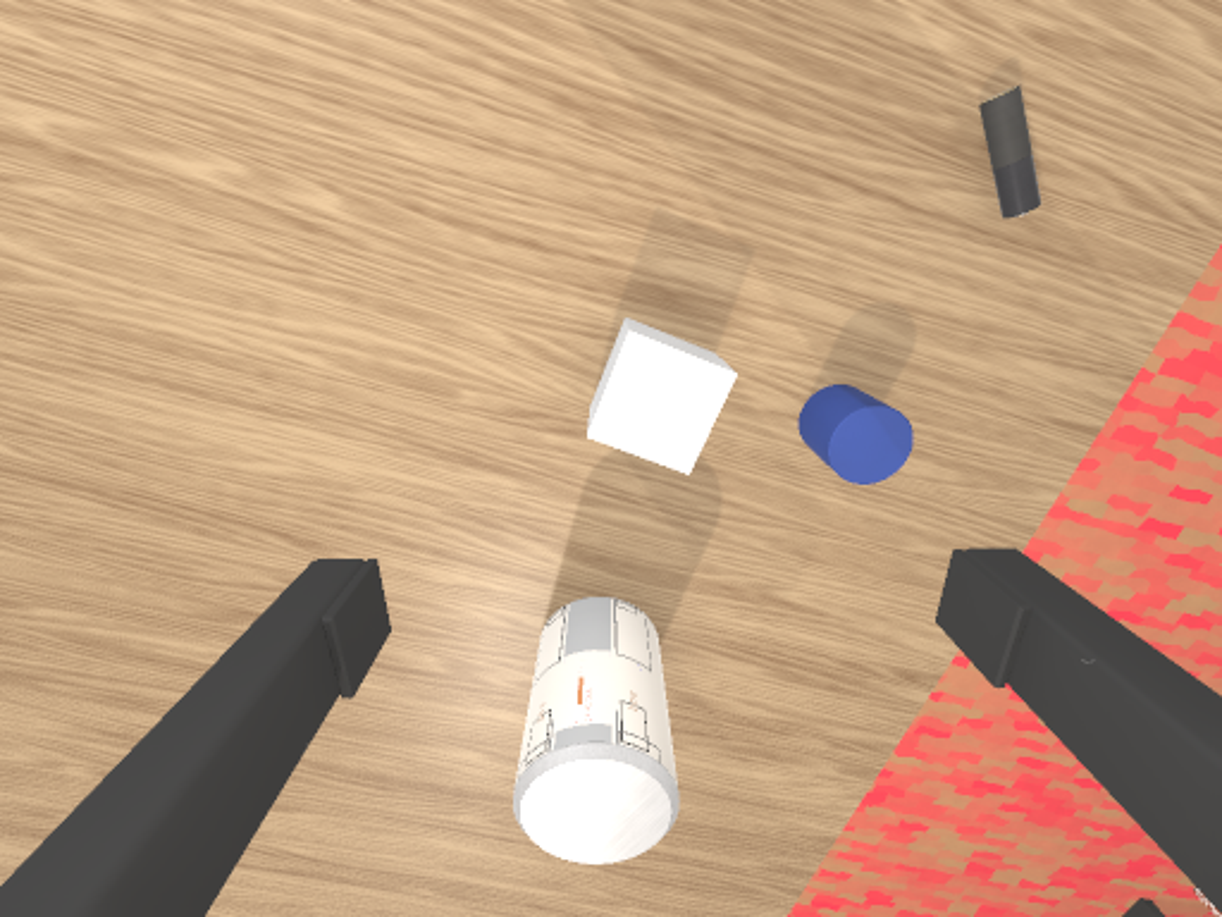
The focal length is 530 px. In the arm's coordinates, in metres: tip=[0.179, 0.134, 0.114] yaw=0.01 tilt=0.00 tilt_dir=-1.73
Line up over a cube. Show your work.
Cube: at (659, 397)
Going straight down, the gripper lands at: (633, 406)
Gap right in the image ~ 0.011 m
Gap up in the image ~ 0.004 m
Image right, in the arm's axes = (cos(yaw), sin(yaw)) = (cos(0.01), sin(0.01)) = (1.000, 0.010)
Image up, in the arm's axes = (-sin(yaw), cos(yaw)) = (-0.010, 1.000)
Move = gap right * image right + gap up * image up = 0.011 * (1.000, 0.010) + 0.004 * (-0.010, 1.000) = (0.011, 0.004) m
New position = tip + move = (0.179, 0.134) + (0.011, 0.004) = (0.190, 0.138) m
Distance to move = sqrt(0.011**2 + 0.004**2) = 0.012 m
Already lined up (within 0.02 m)? 0.012 < 0.02, so yes
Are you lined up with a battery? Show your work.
Battery: at (1010, 154)
Going straight down, the gripper lands at: (633, 406)
Gap right in the image ~ 0.162 m
Gap up in the image ~ 0.098 m
Image right, in the arm's axes = (cos(yaw), sin(yaw)) = (cos(0.01), sin(0.01)) = (1.000, 0.010)
Image up, in the arm's axes = (-sin(yaw), cos(yaw)) = (-0.010, 1.000)
Move = gap right * image right + gap up * image up = 0.162 * (1.000, 0.010) + 0.098 * (-0.010, 1.000) = (0.161, 0.100) m
New position = tip + move = (0.179, 0.134) + (0.161, 0.100) = (0.340, 0.234) m
Distance to move = sqrt(0.161**2 + 0.100**2) = 0.190 m
Lined up (within 0.02 m)? 0.190 >= 0.02, so no
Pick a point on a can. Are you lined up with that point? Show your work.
Can: at (597, 736)
Going straight down, the gripper lands at: (633, 406)
Gap right in the image ~ -0.017 m
Gap up in the image ~ -0.130 m
Image right, in the arm's axes = (cos(yaw), sin(yaw)) = (cos(0.01), sin(0.01)) = (1.000, 0.010)
Image up, in the arm's axes = (-sin(yaw), cos(yaw)) = (-0.010, 1.000)
Move = gap right * image right + gap up * image up = -0.017 * (1.000, 0.010) + (-0.130) * (-0.010, 1.000) = (-0.016, -0.130) m
New position = tip + move = (0.179, 0.134) + (-0.016, -0.130) = (0.163, 0.004) m
Distance to move = sqrt((-0.016)**2 + (-0.130)**2) = 0.131 m
Lined up (within 0.02 m)? 0.131 >= 0.02, so no
